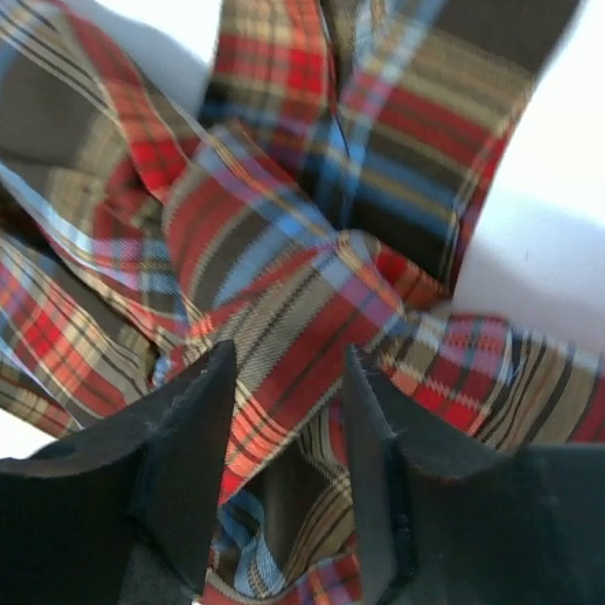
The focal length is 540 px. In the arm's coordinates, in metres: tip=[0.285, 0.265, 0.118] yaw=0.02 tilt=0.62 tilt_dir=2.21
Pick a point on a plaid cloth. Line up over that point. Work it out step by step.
Plaid cloth: pixel (66, 236)
Going straight down, the gripper lands at: (318, 322)
Offset right in the picture ≈ -0.108 m
Offset up in the picture ≈ 0.014 m
Picture right, in the arm's axes = (cos(yaw), sin(yaw)) = (cos(0.02), sin(0.02)) = (1.000, 0.020)
Picture up, in the arm's axes = (-sin(yaw), cos(yaw)) = (-0.020, 1.000)
Move = offset right * picture right + offset up * picture up = -0.108 * (1.000, 0.020) + 0.014 * (-0.020, 1.000) = (-0.108, 0.012) m
New position = tip + move = (0.285, 0.265) + (-0.108, 0.012) = (0.177, 0.277) m
Distance to move = sqrt((-0.108)^2 + 0.012^2) = 0.109 m
Lined up already (within 0.02 m)? 0.109 >= 0.02, so no
